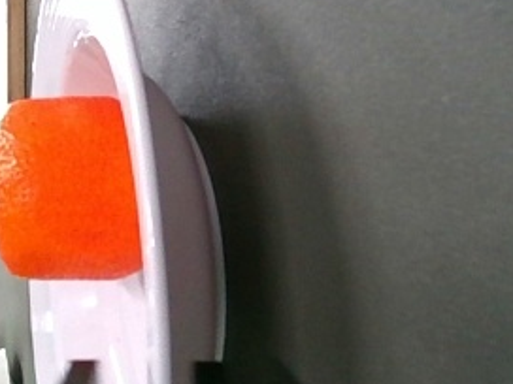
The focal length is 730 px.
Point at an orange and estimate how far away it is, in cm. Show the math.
Position in the image: (59, 164)
Edges: (56, 99), (68, 277)
Apparent size = sqrt((68 - 56)^2 + (277 - 99)^2) = 178 px
True size ≈ 5.5 cm
Distance from the camera = focal length * true size / apparent size = 730 * 5.5 / 178 = 22.6 cm
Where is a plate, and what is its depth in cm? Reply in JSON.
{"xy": [163, 320], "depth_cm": 13.9}
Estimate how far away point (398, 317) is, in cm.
12.8
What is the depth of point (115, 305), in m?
0.28
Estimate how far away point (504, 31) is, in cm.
10.3
